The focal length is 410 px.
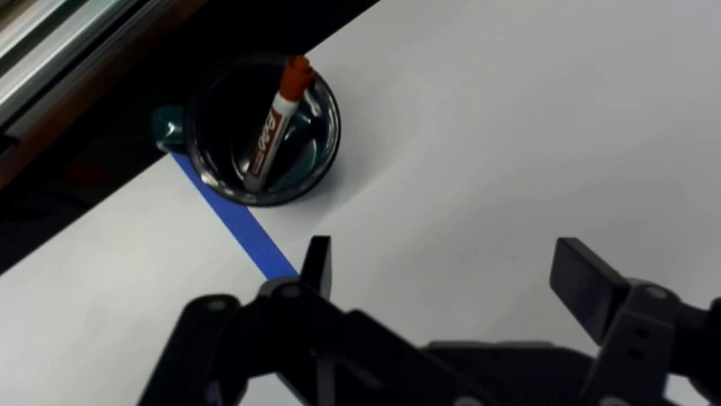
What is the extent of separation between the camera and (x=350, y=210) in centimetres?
37.1

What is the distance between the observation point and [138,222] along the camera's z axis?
34.9cm

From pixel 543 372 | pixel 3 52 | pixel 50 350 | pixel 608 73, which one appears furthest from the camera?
pixel 608 73

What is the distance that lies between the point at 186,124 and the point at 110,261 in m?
0.16

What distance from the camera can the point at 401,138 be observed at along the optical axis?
37.9cm

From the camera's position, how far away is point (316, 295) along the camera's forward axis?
11.5 centimetres

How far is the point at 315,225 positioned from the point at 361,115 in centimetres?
10.8

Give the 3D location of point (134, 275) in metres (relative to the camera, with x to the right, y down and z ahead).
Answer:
(-0.192, 0.059, 0.348)

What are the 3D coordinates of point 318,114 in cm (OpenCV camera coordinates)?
(-3.3, -6.6, 30.2)

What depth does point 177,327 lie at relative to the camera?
10.0 centimetres

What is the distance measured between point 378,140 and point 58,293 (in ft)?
0.97

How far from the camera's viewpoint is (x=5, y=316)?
0.34 meters

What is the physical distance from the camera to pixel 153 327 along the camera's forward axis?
13.69 inches

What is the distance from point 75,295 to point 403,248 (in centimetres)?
27.8

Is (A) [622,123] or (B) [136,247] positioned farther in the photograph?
(A) [622,123]

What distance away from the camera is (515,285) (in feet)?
1.27

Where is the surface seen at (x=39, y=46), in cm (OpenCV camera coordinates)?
(-21.8, -10.6, 27.8)

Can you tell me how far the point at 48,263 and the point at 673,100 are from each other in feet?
1.95

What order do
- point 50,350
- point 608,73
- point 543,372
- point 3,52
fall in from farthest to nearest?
point 608,73 → point 50,350 → point 3,52 → point 543,372

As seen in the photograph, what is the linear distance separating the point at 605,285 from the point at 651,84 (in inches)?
15.09

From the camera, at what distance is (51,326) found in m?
0.34

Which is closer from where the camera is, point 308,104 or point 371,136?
point 308,104

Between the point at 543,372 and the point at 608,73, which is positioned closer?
the point at 543,372
